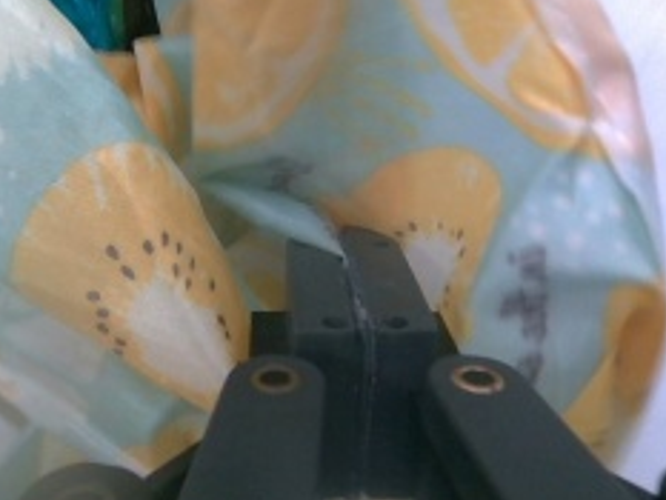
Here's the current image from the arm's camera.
- What's the depth to the glossy fruit-print bag at column 150, row 224?
(1) 53 millimeters (2) 85 millimeters
- 2
- Work out how far the spot at column 104, row 387 is from the camera's viewpoint.
(1) 53 millimeters (2) 31 millimeters (3) 89 millimeters
- 3
- Between the spot at column 281, row 47 and the spot at column 350, row 410, which is at greater depth?
(1) the spot at column 281, row 47 (2) the spot at column 350, row 410
- 1
- How far is the glossy fruit-print bag at column 150, row 224 to the spot at column 407, row 155?
(1) 20 millimeters (2) 163 millimeters (3) 82 millimeters (4) 41 millimeters
- 4
